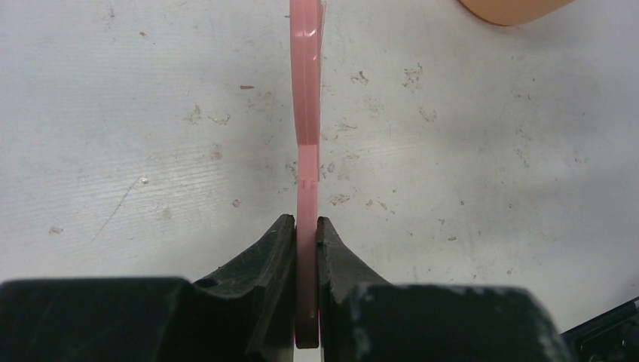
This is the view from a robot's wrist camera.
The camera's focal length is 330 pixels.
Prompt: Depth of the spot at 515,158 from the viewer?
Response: 420 mm.

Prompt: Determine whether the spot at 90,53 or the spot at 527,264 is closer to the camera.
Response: The spot at 90,53.

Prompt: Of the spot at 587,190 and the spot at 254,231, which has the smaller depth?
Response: The spot at 254,231.

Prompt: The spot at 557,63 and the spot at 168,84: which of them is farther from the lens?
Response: The spot at 557,63.

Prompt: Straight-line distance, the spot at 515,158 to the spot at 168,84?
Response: 413 mm.

